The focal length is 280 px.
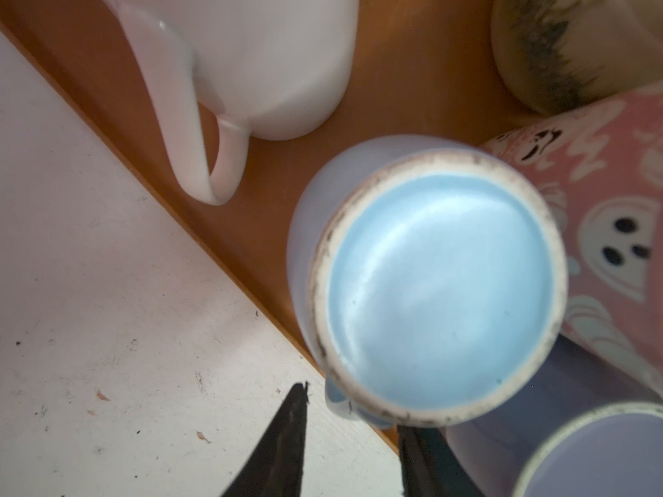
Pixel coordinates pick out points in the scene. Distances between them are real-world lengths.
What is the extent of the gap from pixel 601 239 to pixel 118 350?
0.750 feet

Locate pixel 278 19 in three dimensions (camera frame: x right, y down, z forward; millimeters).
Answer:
(-13, -52, 68)

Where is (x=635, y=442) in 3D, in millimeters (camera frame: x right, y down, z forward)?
(102, 61, 86)

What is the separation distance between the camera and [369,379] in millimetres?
62

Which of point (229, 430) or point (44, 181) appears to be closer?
point (44, 181)

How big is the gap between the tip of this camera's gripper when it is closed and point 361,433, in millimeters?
113

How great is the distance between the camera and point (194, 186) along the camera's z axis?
111 millimetres

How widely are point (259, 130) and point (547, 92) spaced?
5.12 inches

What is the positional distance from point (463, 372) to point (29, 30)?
22.8 cm

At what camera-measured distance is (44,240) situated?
0.537 ft

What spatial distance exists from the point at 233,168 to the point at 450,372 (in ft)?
0.40

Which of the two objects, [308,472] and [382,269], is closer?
[382,269]

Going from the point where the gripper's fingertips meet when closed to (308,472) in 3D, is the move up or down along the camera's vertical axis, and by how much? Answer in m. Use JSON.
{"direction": "down", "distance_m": 0.091}

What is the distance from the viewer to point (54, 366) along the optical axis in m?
0.18

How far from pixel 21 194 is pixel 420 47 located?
224 mm

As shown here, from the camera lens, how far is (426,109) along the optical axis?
5.83 inches

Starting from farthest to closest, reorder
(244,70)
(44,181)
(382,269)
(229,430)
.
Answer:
(229,430) → (44,181) → (244,70) → (382,269)

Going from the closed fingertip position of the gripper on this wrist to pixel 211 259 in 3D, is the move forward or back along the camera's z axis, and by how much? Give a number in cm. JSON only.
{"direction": "forward", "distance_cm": 5.7}

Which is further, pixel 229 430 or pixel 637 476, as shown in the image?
pixel 229 430

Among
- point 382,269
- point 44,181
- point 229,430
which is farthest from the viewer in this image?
point 229,430

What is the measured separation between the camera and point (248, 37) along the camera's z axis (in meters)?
0.07

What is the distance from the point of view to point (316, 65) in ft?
0.30

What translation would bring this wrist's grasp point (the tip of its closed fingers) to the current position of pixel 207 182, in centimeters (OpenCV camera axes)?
(-5.3, -7.3, 1.6)

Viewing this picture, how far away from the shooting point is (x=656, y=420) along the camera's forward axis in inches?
3.32

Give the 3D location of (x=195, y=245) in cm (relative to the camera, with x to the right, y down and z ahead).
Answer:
(-7.6, -0.2, 16.4)

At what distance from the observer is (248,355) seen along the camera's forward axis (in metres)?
0.18
